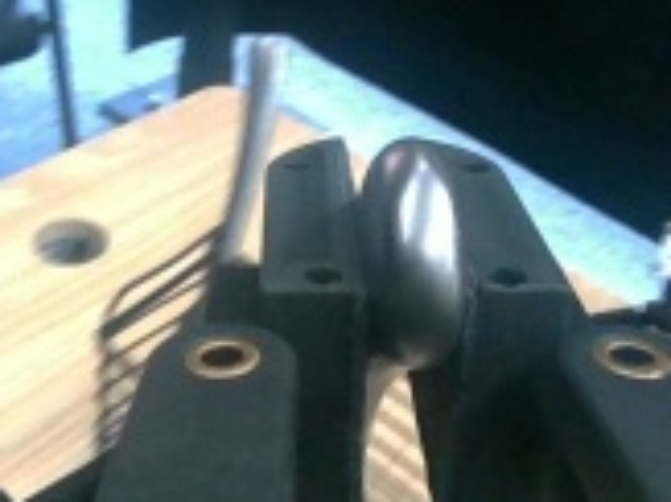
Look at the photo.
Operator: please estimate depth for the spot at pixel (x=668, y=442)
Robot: 6 centimetres
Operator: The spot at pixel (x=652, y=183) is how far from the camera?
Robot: 148 centimetres
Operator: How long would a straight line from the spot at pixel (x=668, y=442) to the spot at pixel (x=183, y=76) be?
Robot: 182 centimetres
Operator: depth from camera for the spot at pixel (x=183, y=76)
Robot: 181 centimetres
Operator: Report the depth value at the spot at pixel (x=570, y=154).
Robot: 157 centimetres
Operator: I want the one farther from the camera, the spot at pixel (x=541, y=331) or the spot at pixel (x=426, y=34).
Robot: the spot at pixel (x=426, y=34)
